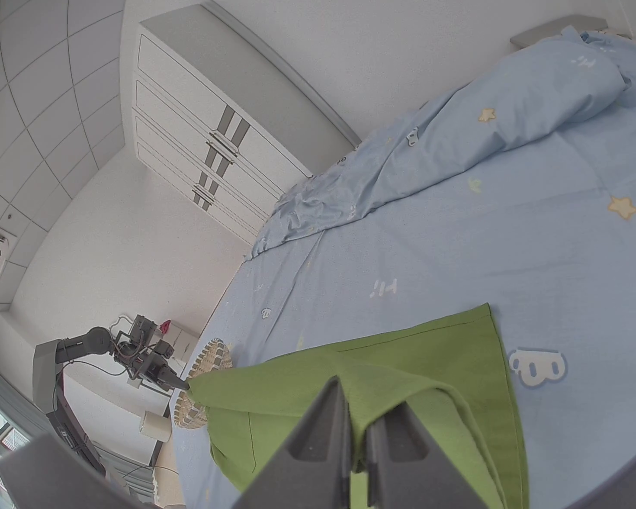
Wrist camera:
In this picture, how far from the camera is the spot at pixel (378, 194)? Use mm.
488 mm
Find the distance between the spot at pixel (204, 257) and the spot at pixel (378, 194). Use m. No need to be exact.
2.93 m
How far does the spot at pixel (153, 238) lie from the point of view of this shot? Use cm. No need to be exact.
260 cm
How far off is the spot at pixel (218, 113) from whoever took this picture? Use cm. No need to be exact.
118 cm
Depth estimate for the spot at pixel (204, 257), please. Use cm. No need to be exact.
289 cm
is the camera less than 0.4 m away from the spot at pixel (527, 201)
Yes
